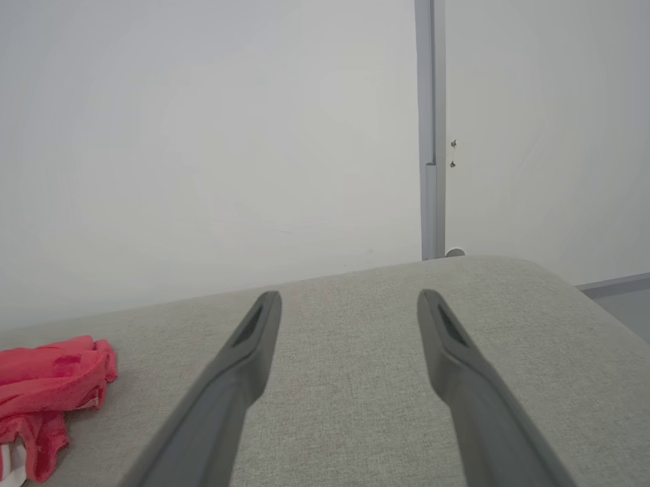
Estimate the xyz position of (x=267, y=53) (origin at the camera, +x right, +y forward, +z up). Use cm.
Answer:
(-8.6, 53.1, 28.8)

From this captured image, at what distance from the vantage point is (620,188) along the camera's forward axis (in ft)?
2.43

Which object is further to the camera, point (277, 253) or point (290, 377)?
point (277, 253)

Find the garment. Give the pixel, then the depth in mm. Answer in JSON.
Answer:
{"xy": [11, 392], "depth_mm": 237}

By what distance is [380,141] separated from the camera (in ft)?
1.93

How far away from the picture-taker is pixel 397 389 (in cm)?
26.6

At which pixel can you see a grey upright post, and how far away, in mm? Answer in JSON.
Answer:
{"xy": [428, 136], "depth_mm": 611}

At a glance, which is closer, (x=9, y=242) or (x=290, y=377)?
(x=290, y=377)

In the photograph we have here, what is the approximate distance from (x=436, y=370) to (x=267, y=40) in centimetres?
56.8

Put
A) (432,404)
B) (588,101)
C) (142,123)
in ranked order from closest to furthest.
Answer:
1. (432,404)
2. (142,123)
3. (588,101)

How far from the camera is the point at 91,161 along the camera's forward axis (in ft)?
1.84

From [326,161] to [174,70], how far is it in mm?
264

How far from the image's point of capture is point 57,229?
23.29 inches

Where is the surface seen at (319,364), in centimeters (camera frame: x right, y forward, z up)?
(-0.5, 30.2, -11.2)

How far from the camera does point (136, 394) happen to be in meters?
0.30

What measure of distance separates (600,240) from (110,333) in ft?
3.36

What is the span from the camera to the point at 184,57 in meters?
0.52

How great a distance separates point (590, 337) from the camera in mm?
301

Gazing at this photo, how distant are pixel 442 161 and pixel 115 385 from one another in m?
0.63
